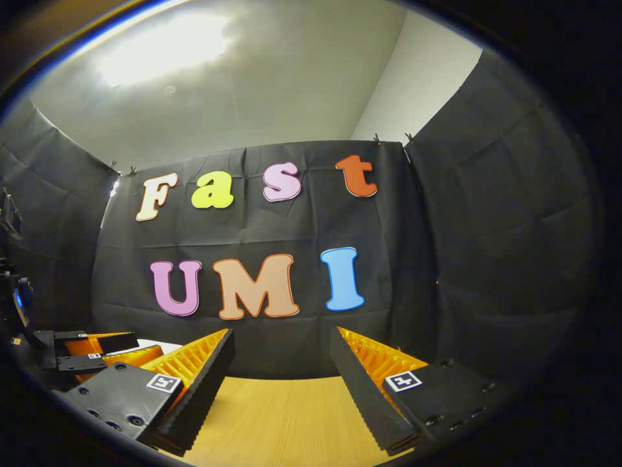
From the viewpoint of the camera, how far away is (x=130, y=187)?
1051 millimetres

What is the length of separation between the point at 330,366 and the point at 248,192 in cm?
100.8

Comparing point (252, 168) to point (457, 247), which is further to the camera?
point (252, 168)

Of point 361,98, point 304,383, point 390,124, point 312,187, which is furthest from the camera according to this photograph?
point 361,98

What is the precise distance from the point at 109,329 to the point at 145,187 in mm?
1014

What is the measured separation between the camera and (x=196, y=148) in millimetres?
2431

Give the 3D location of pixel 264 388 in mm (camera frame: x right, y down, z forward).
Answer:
(-162, 693, 620)

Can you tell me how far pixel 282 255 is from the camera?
0.903 m

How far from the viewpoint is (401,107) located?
1.379m

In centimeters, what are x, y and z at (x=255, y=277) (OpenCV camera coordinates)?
(-23.2, 20.8, 86.4)

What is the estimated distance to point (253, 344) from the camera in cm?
75.2

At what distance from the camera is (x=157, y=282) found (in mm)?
811

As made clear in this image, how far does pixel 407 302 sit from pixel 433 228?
0.438m

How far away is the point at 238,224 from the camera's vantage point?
966 millimetres

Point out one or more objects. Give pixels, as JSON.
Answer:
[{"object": "white bin", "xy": [173, 347]}]

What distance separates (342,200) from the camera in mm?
1023

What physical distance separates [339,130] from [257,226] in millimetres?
2409

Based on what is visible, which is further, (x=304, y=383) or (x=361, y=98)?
(x=361, y=98)
